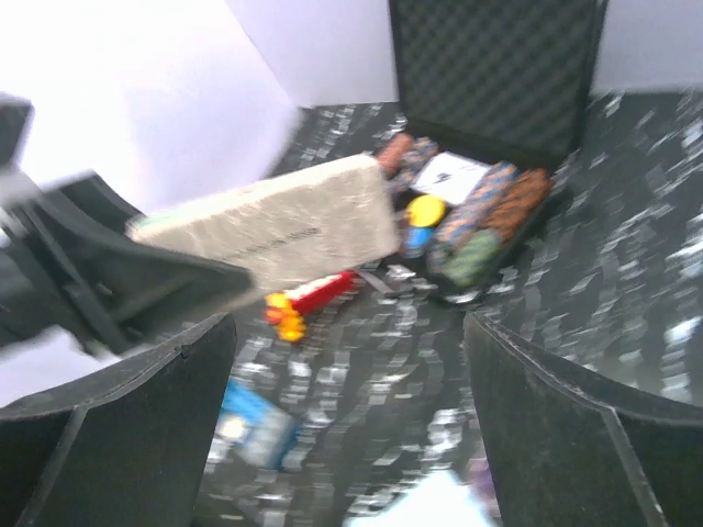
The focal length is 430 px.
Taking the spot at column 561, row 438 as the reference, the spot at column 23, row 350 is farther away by 57cm.
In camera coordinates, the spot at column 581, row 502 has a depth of 7cm.
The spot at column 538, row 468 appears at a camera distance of 9cm.
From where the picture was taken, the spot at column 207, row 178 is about 84cm away.
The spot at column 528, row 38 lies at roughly 49cm from the camera.
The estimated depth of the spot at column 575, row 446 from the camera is 8cm.
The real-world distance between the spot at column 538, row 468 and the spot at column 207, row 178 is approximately 85cm.
